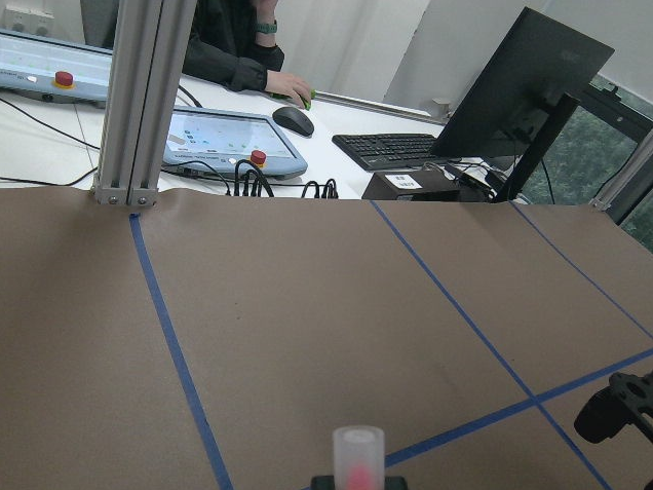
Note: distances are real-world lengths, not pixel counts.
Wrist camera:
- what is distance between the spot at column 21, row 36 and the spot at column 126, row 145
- approximately 26.1 inches
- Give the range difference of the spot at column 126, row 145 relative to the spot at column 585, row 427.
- approximately 5.7 inches
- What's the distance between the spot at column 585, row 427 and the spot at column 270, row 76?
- approximately 44.2 inches
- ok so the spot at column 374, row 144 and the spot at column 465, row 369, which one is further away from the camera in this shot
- the spot at column 374, row 144
